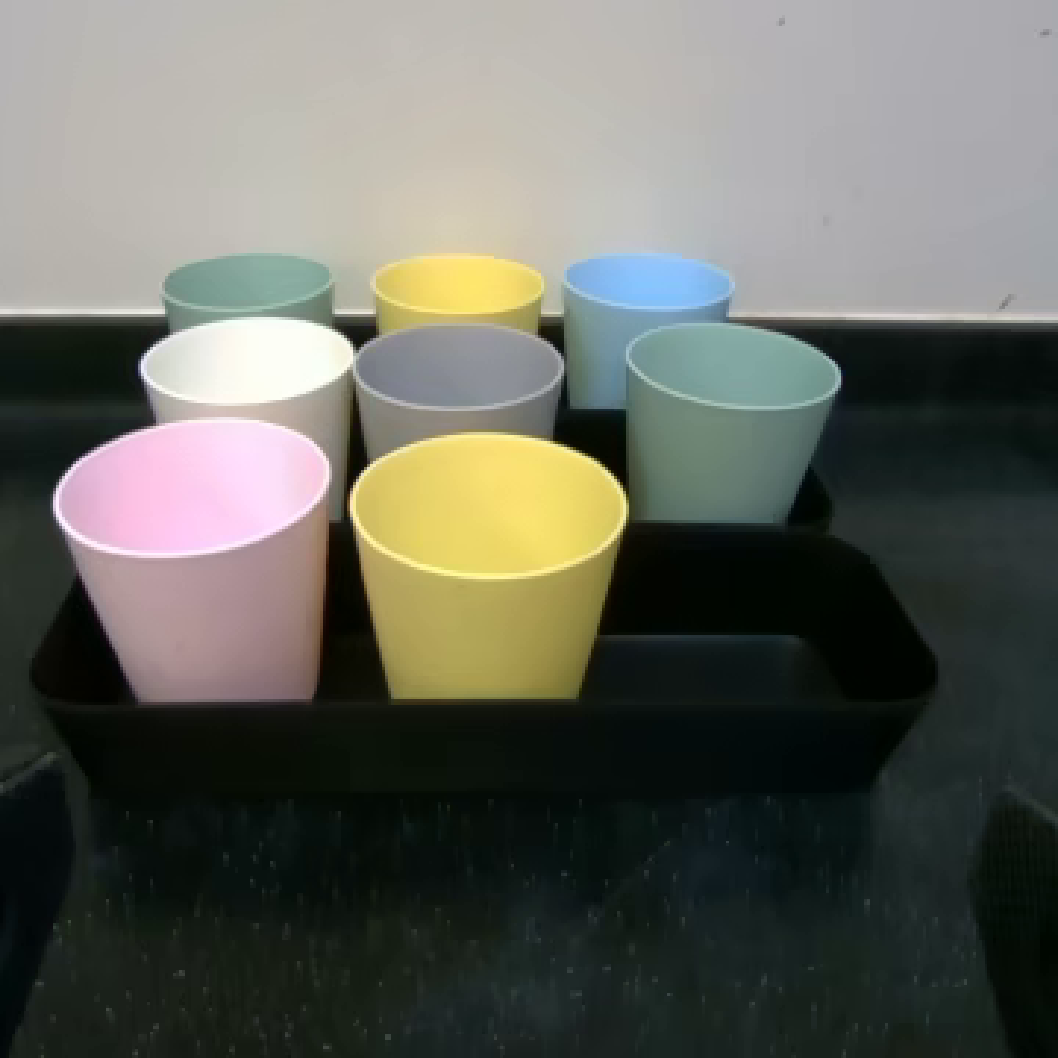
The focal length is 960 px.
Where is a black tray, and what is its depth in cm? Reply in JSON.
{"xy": [765, 671], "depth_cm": 33.7}
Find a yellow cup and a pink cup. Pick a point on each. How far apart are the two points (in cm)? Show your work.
Yellow cup: pixel (489, 512), depth ≈ 29.6 cm
Pink cup: pixel (189, 501), depth ≈ 29.1 cm
Offset across the image ≈ 9.2 cm
Depth offset = 29.6 − 29.1 = 0.5 cm
Straight-line distance = √(offset across the image² + depth offset²) = √(9.2² + 0.5²) = 9.2 cm
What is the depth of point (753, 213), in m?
0.453
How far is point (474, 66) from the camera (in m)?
0.416
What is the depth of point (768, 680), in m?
0.332
